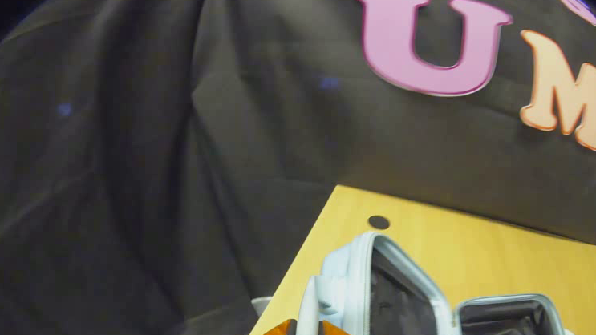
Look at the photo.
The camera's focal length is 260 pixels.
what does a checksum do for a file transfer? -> It lets you check that the data arrived without being corrupted.
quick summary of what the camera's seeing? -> A light wood-look table with pale-rimmed, dark-centred objects at its near edge, in front of a dark cloth backdrop with colourful cut-out letters.
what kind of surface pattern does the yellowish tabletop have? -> plain, light wood look
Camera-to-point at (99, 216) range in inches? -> 16.5
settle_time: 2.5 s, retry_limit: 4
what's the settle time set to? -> 2.5 s
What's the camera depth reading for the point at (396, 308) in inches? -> 10.5
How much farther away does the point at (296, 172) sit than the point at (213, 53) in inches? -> 6.4
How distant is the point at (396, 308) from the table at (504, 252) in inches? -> 15.1
